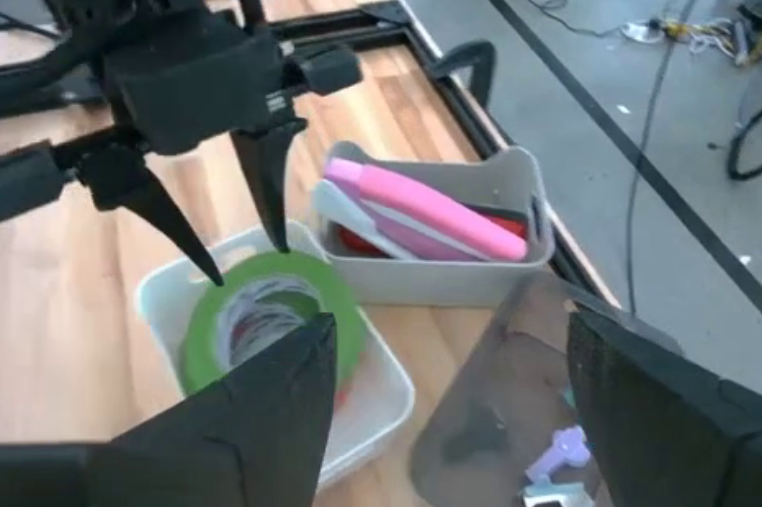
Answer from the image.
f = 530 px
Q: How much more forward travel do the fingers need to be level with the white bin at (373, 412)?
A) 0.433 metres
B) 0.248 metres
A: B)
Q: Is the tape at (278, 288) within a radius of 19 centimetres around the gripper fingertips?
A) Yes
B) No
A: B)
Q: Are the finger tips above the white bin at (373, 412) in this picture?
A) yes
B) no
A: A)
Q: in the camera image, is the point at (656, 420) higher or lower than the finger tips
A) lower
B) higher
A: A)
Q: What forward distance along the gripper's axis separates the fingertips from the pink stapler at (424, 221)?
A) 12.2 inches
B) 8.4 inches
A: A)
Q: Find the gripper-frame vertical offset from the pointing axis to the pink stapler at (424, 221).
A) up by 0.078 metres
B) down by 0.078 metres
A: B)
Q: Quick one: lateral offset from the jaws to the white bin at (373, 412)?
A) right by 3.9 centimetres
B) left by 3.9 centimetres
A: B)
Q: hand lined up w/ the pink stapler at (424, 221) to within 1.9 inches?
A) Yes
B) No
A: B)
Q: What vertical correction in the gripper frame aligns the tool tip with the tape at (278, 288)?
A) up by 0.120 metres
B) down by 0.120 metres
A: B)
